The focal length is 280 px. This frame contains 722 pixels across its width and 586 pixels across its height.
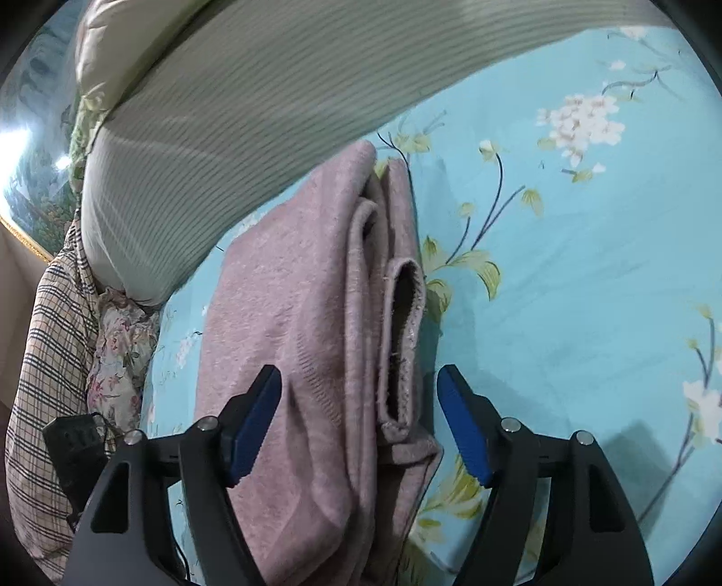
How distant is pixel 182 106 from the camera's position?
0.231 meters

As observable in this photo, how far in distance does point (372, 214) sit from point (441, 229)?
0.040 m

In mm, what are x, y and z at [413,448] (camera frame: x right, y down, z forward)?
(23, 63, 108)

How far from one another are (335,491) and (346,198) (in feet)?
0.451

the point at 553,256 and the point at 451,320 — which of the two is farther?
the point at 451,320

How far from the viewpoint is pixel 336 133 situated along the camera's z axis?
276 millimetres

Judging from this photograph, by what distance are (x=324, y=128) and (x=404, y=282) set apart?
0.240 metres

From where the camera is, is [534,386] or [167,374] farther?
[167,374]

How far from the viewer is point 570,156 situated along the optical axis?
0.104m

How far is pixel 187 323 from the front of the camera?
0.447 meters

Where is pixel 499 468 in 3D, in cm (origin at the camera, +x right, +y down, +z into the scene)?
(3.9, 4.6, 6.1)

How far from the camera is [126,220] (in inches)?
14.42

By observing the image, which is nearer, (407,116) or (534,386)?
(534,386)

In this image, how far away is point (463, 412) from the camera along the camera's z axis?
8.4 cm

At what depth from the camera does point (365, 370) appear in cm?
11.0

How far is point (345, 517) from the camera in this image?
0.283 feet

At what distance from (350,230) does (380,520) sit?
0.141 m

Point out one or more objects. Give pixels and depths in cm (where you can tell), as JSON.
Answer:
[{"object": "plaid cloth", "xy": [50, 338]}, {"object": "floral cloth", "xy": [122, 352], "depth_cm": 55.1}, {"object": "sweater", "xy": [293, 316]}, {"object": "sheet", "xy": [587, 293], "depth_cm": 8.6}, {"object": "open cuff", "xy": [404, 338], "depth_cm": 12.3}]
